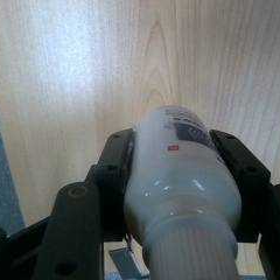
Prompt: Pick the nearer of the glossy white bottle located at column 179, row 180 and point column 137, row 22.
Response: glossy white bottle located at column 179, row 180

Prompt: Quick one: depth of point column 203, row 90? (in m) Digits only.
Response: 0.185

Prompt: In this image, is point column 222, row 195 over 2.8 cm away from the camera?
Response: yes

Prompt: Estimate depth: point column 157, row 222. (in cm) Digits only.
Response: 6.1

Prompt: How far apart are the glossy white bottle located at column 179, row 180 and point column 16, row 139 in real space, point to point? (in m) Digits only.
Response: 0.181

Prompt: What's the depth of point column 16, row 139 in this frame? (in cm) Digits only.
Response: 20.9

